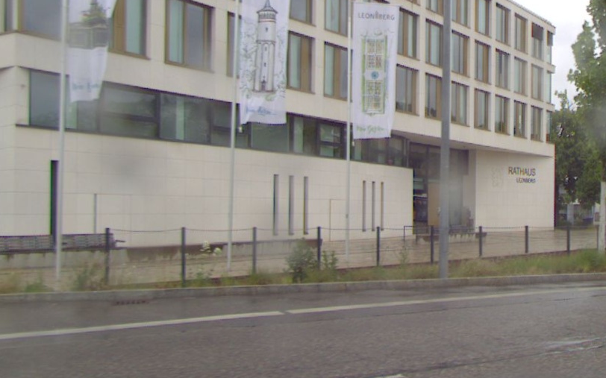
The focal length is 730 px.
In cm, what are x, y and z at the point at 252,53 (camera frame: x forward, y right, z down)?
(1949, -122, -335)

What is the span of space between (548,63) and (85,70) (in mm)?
52057

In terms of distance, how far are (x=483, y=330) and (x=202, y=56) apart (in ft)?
86.6

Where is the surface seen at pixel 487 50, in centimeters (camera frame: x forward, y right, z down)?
(5203, 1341, -969)

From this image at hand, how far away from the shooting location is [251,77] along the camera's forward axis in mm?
19474

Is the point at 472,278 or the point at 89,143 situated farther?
the point at 89,143

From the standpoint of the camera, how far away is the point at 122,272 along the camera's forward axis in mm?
11883

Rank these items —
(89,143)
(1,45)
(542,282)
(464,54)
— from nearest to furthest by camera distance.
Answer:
1. (542,282)
2. (1,45)
3. (89,143)
4. (464,54)

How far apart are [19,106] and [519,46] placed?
40730 millimetres

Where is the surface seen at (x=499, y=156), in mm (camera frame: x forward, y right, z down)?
(56877, 15620, -2477)

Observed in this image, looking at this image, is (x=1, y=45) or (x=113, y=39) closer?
(x=1, y=45)

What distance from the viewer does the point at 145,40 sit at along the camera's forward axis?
2994 centimetres

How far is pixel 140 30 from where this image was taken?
98.3 ft

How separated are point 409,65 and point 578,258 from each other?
105 ft

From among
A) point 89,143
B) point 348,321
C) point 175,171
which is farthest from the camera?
point 175,171

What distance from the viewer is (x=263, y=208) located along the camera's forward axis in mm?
34891

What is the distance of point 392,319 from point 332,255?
16.0 ft

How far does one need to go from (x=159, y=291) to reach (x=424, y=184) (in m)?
41.8

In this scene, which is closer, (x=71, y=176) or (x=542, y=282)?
(x=542, y=282)

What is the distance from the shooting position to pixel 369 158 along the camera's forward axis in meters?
42.7

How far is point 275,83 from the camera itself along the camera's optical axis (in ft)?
63.4

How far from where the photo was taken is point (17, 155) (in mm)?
26171

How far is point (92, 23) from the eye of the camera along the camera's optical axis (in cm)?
1620
